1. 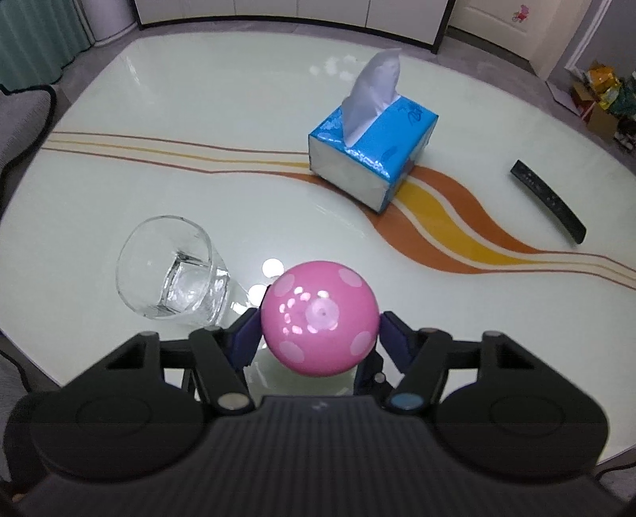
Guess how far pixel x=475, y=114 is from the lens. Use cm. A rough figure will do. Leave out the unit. 42
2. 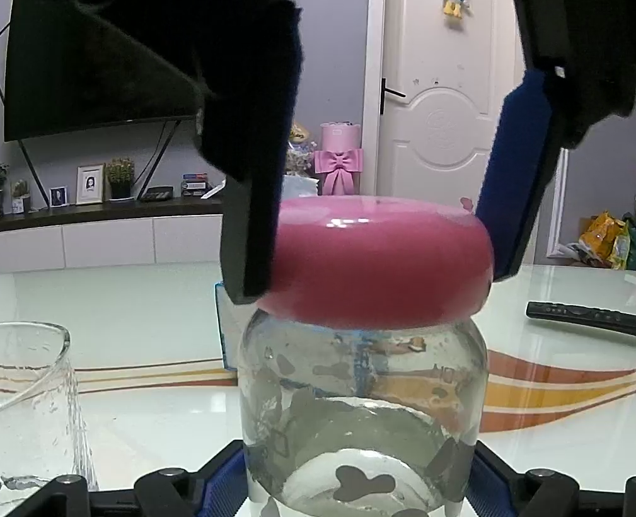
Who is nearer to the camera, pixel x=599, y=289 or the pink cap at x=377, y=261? pink cap at x=377, y=261
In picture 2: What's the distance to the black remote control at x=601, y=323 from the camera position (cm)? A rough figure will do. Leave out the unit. 37
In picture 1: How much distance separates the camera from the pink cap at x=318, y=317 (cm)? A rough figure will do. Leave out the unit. 12
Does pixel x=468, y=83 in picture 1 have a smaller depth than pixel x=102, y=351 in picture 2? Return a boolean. false
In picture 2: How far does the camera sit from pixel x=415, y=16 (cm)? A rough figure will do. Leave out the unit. 223
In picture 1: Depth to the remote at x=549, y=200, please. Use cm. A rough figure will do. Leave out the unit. 35
